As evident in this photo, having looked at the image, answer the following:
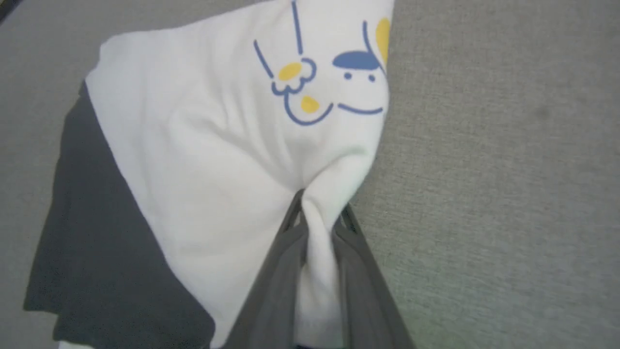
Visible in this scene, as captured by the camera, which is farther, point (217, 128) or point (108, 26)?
point (108, 26)

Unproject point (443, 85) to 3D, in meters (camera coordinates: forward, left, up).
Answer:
(0.126, -0.072, 0.047)

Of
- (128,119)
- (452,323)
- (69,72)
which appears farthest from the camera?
(69,72)

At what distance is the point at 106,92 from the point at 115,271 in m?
0.108

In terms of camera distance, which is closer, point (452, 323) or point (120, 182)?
point (452, 323)

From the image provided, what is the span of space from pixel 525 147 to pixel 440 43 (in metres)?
0.074

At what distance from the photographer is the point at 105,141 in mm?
147

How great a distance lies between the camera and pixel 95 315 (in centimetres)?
12.6

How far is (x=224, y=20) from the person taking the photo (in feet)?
0.440

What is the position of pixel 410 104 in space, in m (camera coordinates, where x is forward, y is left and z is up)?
(0.126, -0.053, 0.037)

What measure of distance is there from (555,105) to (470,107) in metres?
0.041

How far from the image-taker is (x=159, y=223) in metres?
0.125

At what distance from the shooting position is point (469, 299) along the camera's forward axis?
9.5 cm

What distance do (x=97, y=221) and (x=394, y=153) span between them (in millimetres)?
176

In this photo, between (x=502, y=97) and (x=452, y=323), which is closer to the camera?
(x=452, y=323)

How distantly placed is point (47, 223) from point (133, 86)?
107mm

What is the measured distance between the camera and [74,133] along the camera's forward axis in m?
0.154

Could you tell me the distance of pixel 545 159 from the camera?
0.105 metres

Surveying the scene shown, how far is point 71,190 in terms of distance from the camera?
0.147 meters

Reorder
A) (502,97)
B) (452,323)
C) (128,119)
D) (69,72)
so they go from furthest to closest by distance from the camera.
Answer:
(69,72)
(128,119)
(502,97)
(452,323)

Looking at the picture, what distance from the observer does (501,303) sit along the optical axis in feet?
0.303

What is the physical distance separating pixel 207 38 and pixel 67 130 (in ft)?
0.397

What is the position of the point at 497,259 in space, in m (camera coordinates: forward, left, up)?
(0.097, -0.078, -0.036)
